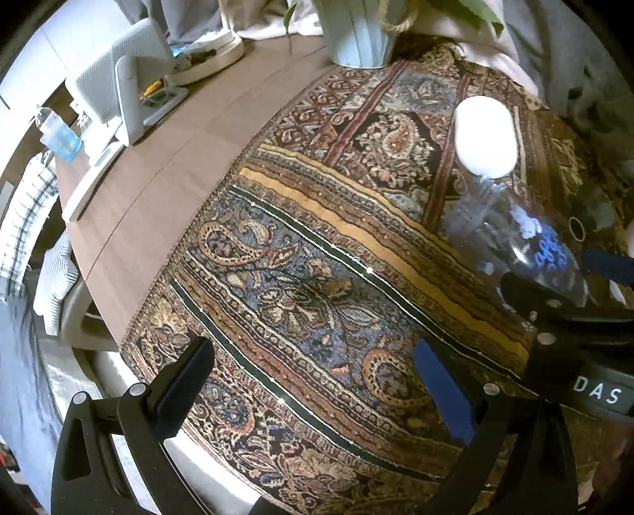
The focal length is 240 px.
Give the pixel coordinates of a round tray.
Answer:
[206,59]

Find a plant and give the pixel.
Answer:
(360,35)

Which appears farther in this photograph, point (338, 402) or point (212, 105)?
point (212, 105)

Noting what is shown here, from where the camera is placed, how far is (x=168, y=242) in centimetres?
20.4

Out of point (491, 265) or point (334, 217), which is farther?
point (334, 217)

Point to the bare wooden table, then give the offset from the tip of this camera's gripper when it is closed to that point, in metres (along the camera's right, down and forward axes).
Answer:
(158, 166), offset (-0.199, -0.163, 0.114)

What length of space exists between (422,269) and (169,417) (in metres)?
0.178

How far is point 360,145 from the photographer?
8.38 inches

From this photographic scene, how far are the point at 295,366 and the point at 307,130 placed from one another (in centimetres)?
22.4

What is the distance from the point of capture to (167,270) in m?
0.193

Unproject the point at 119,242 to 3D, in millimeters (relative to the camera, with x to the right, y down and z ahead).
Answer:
(-227, -30, 215)

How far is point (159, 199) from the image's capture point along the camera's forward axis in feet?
0.737

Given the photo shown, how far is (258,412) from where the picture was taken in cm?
15.0

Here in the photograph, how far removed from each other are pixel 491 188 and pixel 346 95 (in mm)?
216

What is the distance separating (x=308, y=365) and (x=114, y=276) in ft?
0.746

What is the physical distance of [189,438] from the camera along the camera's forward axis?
145 millimetres

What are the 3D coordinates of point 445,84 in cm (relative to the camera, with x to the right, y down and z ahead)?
(19.8, -27.7, 24.8)

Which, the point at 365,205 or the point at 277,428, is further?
the point at 365,205

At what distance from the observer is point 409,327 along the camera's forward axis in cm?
15.9

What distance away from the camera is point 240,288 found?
0.591 ft
